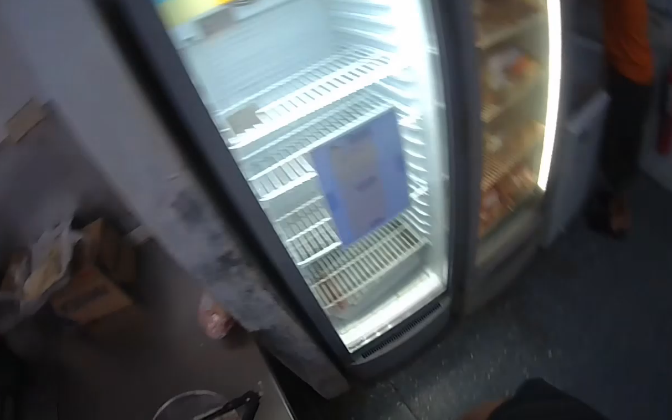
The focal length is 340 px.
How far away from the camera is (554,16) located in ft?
2.701

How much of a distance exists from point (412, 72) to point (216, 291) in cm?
67.0

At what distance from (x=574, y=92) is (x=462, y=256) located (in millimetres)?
766

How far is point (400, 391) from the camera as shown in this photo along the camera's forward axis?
4.434 feet

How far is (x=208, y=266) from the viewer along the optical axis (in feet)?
2.073

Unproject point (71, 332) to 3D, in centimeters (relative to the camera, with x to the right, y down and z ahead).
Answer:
(-105.0, 52.5, 101.2)

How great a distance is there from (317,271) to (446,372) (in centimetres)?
77.3

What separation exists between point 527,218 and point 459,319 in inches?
22.04

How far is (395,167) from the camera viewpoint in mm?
755

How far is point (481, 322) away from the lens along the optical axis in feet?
4.771

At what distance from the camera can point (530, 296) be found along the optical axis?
146.4cm

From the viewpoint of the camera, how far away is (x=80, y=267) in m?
0.841

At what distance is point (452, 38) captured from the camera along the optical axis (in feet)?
2.035

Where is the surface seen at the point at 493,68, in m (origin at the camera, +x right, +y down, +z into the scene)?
(0.403, -0.343, 0.738)

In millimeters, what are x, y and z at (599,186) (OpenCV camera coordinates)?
(1310, -92, 1310)

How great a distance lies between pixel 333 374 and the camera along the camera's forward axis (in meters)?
1.202

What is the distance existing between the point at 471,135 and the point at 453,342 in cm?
104.8

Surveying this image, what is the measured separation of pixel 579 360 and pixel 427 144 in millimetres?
1377
